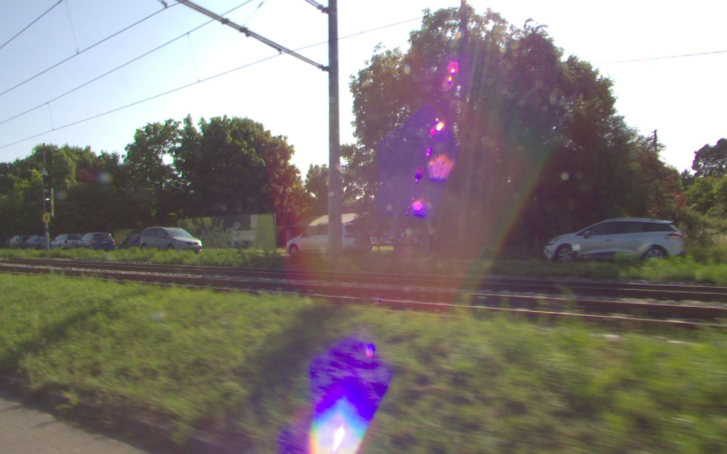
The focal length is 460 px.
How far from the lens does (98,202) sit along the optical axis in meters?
48.6

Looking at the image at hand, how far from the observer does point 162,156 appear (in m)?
52.4

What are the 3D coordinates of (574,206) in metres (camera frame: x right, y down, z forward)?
(9.27, -0.85, 19.85)

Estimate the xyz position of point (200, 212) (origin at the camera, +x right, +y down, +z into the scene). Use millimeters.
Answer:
(-18144, -1503, 53094)

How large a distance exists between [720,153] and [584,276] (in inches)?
3112

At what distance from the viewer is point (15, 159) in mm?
62018

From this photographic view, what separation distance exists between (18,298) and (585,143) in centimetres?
1828

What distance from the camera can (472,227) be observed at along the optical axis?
771 inches

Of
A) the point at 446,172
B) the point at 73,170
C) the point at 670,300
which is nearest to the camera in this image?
the point at 670,300

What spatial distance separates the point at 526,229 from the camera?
62.5 feet

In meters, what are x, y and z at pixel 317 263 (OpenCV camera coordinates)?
(-1.40, 1.07, 14.31)

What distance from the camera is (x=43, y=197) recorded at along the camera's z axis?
52117 mm

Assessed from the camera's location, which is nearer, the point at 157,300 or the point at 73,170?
the point at 157,300

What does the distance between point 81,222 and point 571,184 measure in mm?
47265

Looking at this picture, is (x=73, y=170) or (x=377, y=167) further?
(x=73, y=170)

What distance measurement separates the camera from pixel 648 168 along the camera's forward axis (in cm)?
2195

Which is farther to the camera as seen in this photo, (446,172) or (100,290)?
(446,172)

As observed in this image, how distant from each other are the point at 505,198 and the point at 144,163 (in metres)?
45.0

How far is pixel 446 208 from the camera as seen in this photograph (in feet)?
66.7

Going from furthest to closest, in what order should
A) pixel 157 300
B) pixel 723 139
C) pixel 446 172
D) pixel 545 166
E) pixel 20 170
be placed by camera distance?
pixel 723 139
pixel 20 170
pixel 446 172
pixel 545 166
pixel 157 300

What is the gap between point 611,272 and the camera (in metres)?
9.70

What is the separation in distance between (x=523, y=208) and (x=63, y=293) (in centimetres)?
1566

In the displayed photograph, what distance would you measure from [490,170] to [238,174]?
41.9 meters
